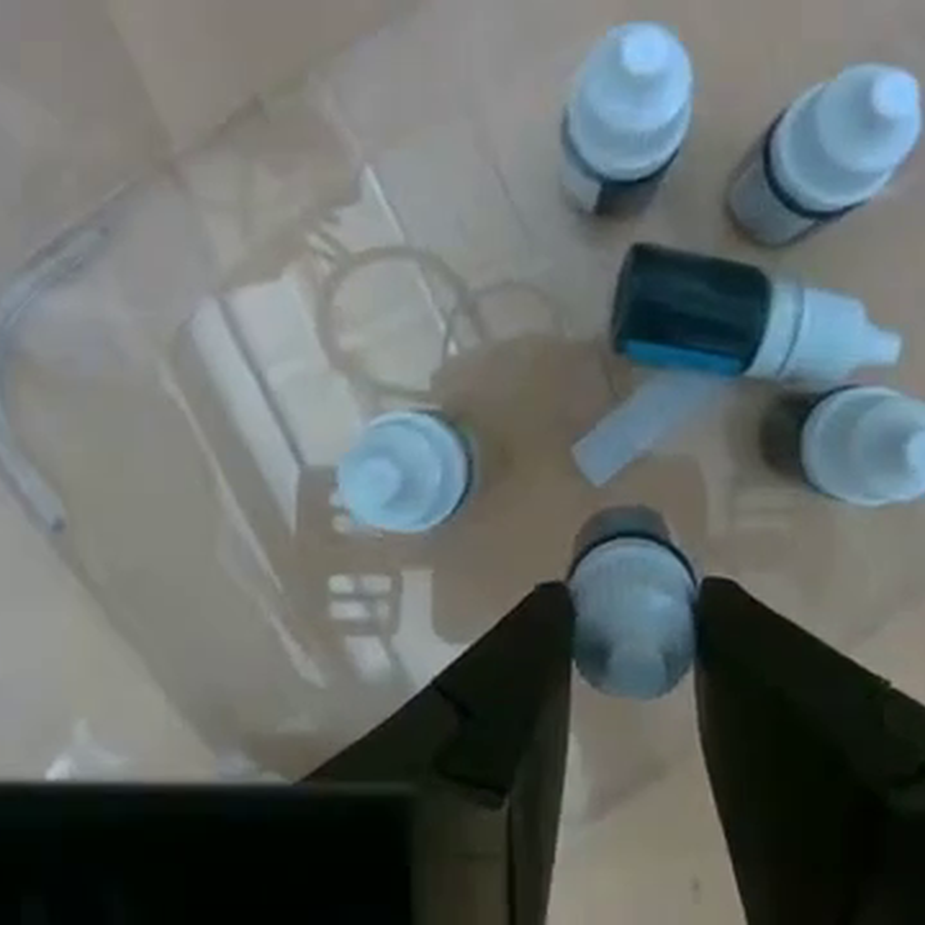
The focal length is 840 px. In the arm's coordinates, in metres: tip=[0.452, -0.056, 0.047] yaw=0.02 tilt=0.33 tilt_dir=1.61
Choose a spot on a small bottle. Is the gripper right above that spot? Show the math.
Small bottle: at (630, 617)
Going straight down, the gripper lands at: (638, 618)
Error right in the picture ≈ -0.002 m
Error up in the picture ≈ 0.003 m
Picture right, in the arm's axes = (cos(yaw), sin(yaw)) = (cos(0.02), sin(0.02)) = (1.000, 0.020)
Picture up, in the arm's axes = (-sin(yaw), cos(yaw)) = (-0.020, 1.000)
Move = error right × picture right + error up × picture up = -0.002 × (1.000, 0.020) + 0.003 × (-0.020, 1.000) = (-0.002, 0.003) m
Target = tip + move = (0.452, -0.056) + (-0.002, 0.003) = (0.450, -0.053) m
Distance to move = √((-0.002)² + 0.003²) = 0.004 m
Lined up (within 0.02 m)? 0.004 < 0.02, so yes
